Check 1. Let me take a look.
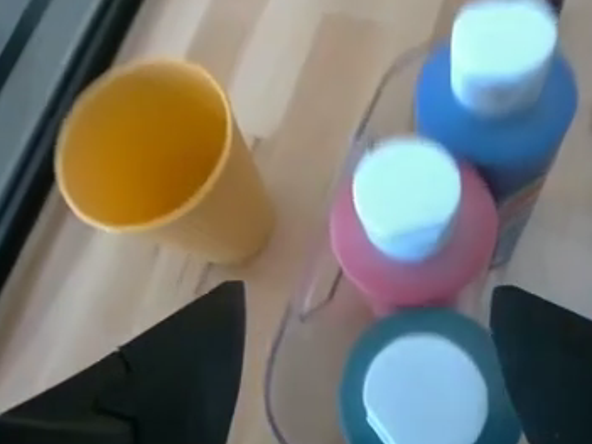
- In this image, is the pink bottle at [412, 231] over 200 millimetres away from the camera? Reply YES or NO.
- NO
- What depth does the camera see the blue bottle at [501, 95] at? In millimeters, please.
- Close to 144 millimetres.
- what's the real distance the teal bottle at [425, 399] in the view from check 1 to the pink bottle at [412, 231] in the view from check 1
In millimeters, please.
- The distance is about 39 millimetres.
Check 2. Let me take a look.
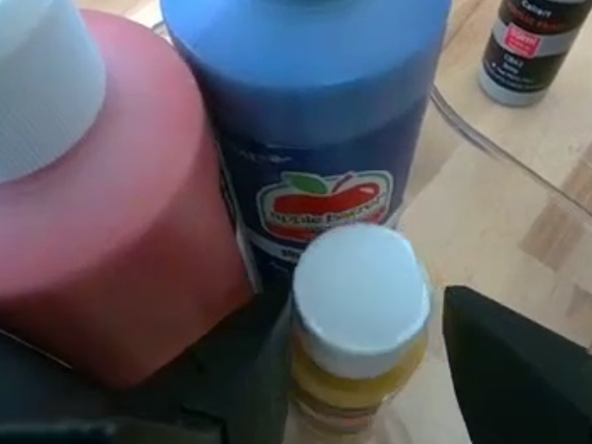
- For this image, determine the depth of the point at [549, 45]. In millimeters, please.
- Approximately 211 millimetres.
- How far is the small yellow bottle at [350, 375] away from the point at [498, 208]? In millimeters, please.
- The distance is about 143 millimetres.
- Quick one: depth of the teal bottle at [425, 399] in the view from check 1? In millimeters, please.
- It's about 119 millimetres away.
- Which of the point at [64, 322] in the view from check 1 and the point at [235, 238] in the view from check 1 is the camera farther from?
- The point at [64, 322] in the view from check 1 is farther.
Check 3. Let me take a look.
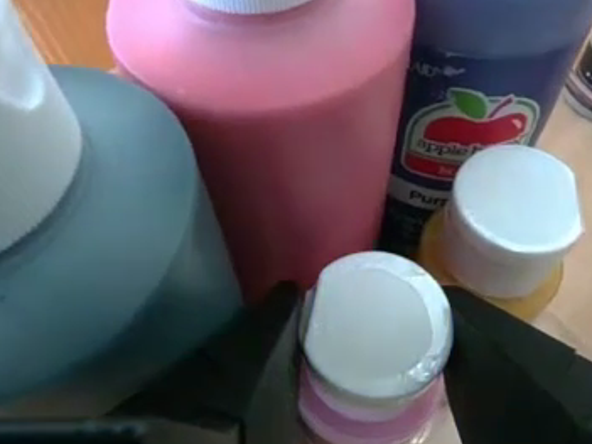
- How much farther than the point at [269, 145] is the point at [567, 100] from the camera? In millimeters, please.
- The point at [567, 100] sits 174 millimetres further back.
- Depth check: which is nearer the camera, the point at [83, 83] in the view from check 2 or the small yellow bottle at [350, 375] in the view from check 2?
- The point at [83, 83] in the view from check 2 sits closer.
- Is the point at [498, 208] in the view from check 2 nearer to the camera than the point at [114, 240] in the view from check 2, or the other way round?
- The point at [114, 240] in the view from check 2 is the nearer one.
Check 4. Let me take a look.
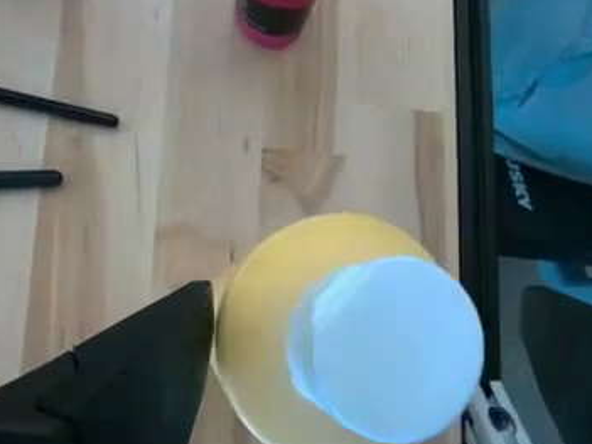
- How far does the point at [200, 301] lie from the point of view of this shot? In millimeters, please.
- 100 millimetres from the camera.
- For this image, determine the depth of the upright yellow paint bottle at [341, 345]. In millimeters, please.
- That's 72 millimetres.
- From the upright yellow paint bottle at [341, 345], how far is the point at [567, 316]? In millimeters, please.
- ~43 millimetres
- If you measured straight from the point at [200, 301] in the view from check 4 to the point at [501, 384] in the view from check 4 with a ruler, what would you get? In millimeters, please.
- Roughly 200 millimetres in a straight line.
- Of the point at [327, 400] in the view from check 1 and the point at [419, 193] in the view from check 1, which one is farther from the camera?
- The farther one is the point at [327, 400] in the view from check 1.
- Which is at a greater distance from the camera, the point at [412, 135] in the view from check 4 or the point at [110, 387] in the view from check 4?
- the point at [412, 135] in the view from check 4
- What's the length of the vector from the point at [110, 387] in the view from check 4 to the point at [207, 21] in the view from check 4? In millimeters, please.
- Estimated: 215 millimetres.
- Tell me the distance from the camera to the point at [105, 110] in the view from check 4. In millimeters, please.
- Estimated at 236 millimetres.
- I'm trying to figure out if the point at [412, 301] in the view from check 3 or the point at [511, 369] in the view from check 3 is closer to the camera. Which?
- The point at [511, 369] in the view from check 3 sits closer.
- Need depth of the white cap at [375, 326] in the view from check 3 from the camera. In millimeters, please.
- The white cap at [375, 326] in the view from check 3 sits about 91 millimetres away.
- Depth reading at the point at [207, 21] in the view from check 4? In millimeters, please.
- The depth is 251 millimetres.
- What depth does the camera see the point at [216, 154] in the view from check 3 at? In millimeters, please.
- The depth is 82 millimetres.
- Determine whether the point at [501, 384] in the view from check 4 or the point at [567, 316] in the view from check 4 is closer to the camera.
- The point at [567, 316] in the view from check 4 is nearer.
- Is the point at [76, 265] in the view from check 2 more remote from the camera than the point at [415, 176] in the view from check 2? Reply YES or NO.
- NO
